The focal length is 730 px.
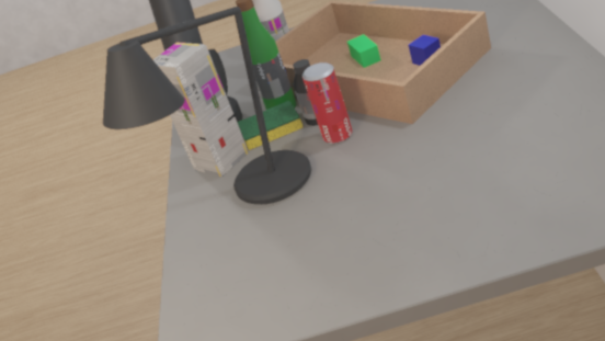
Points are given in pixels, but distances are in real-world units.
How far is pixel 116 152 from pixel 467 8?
169.3cm

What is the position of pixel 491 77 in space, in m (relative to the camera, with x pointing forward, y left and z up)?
(1.274, -0.331, 0.163)

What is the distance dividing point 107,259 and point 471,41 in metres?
1.409

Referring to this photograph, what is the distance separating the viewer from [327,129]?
1228 millimetres

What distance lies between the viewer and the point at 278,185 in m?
1.162

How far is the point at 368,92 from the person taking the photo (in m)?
1.253

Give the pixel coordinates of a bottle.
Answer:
(265, 58)

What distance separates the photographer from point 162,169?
2.606m

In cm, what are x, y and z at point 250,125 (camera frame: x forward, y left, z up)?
(132.7, 9.5, 8.2)

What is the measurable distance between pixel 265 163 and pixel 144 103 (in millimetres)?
362

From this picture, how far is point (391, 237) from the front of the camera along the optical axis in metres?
1.014

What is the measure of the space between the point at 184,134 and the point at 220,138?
0.210ft

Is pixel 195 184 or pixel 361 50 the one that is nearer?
pixel 195 184

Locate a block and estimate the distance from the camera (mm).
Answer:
(364, 50), 1413 mm

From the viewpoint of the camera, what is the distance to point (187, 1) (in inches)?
51.62

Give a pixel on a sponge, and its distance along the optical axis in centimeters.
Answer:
(276,124), 130.3 centimeters

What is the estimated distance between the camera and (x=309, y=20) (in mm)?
1523

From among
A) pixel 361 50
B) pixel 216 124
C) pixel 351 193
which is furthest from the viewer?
pixel 361 50

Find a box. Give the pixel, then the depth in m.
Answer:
(203, 110), 1.204 m

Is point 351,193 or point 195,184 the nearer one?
point 351,193

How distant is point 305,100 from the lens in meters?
1.285
